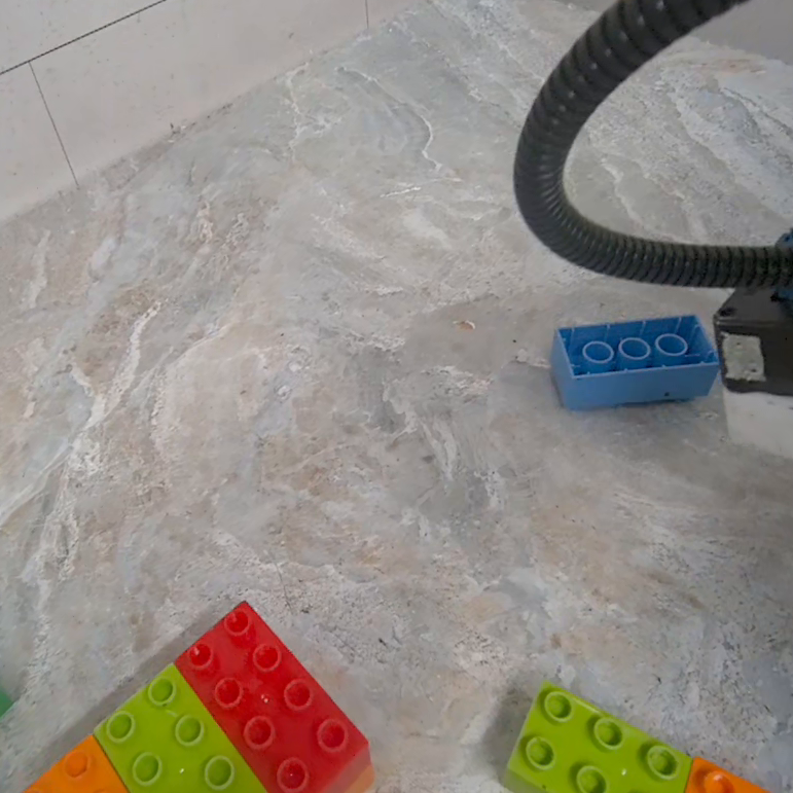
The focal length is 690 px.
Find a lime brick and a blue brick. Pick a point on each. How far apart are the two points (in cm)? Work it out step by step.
Lime brick: at (588, 763), depth ≈ 21.2 cm
Blue brick: at (677, 377), depth ≈ 30.2 cm
Gap across the image ≈ 14.0 cm
Depth gap = 30.2 - 21.2 = 9.0 cm
Total distance = √(gap across the image² + depth gap²) = √(14.0² + 9.0²) = 16.6 cm
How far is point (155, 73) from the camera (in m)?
0.531
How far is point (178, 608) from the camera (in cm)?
28.5
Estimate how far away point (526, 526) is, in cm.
28.5
